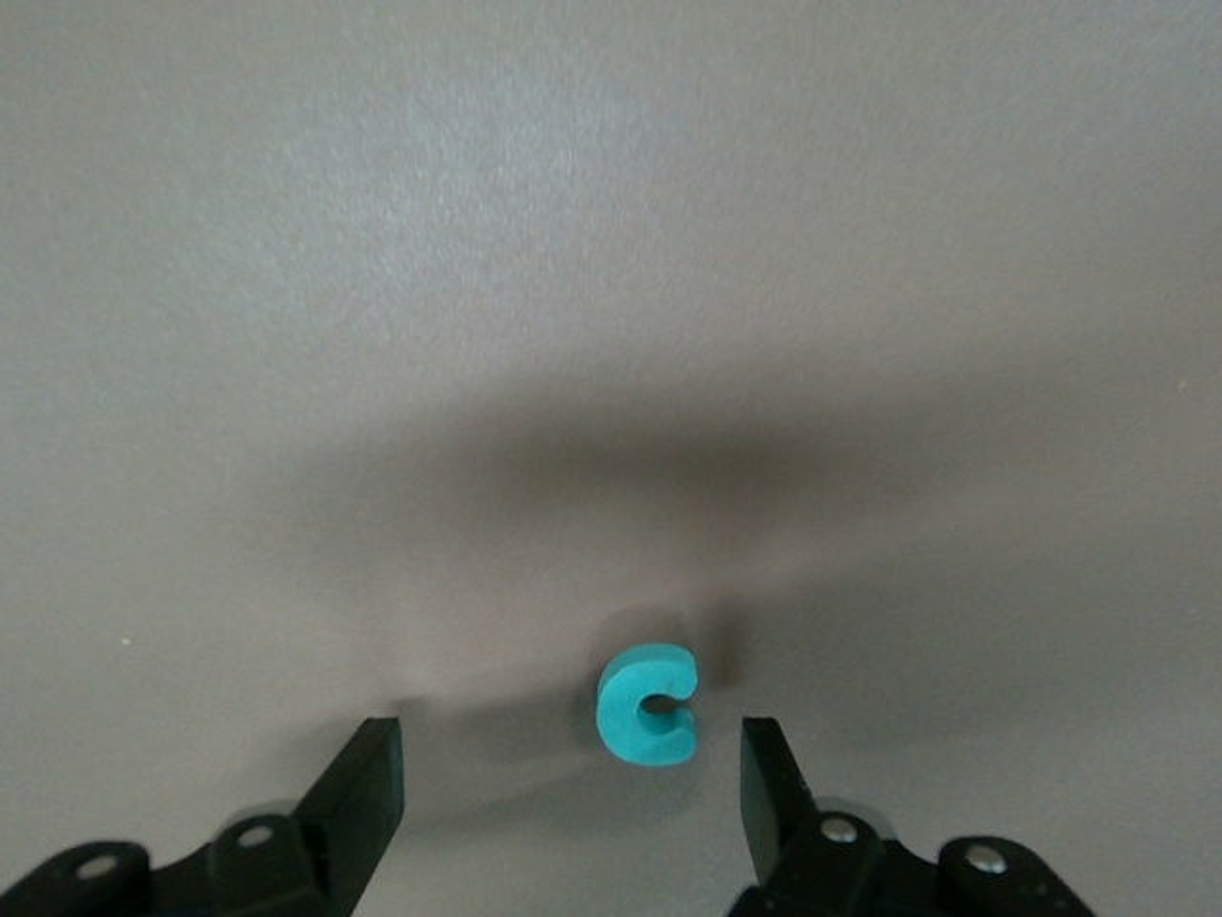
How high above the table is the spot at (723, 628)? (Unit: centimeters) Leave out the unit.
0.0
